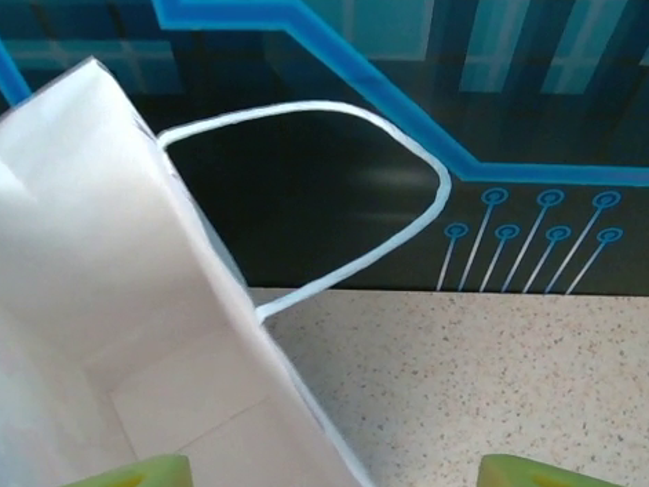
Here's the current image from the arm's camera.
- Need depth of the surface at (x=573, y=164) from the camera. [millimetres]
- 333 millimetres
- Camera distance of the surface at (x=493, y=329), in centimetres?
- 44.1 centimetres
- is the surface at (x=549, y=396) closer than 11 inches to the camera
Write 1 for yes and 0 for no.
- 0
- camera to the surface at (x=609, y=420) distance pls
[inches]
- 15.6 inches
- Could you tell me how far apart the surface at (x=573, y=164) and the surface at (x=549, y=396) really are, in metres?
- 0.184 metres
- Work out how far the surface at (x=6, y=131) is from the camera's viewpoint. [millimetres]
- 215 millimetres
